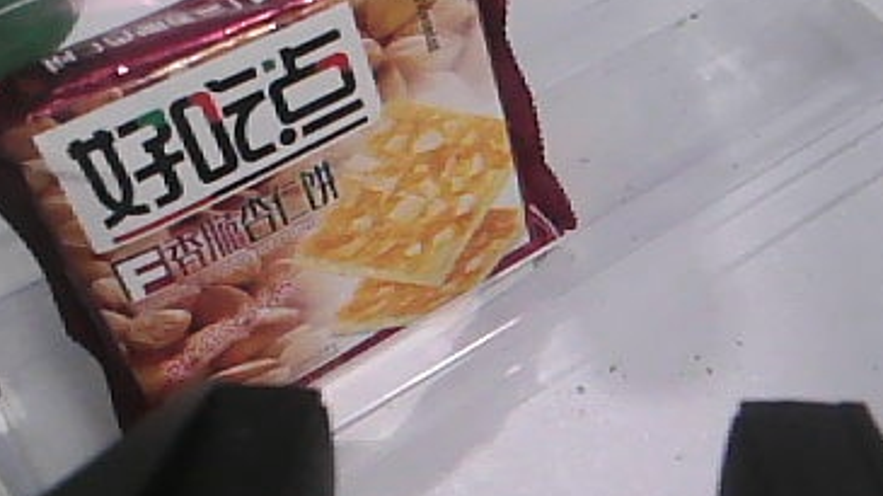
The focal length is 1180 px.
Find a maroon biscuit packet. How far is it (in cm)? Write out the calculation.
Pixel: (250, 180)
Endpoints: (46, 277), (517, 70)
Apparent span = sqrt((517 - 46)**2 + (277 - 70)**2) = 514 px
Real span ~ 13.6 cm
Distance from the camera = focal length * real span / apparent span = 1180 * 13.6 / 514 = 31.2 cm
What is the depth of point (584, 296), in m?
0.390
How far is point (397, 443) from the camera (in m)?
0.358
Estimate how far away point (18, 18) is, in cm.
29.0
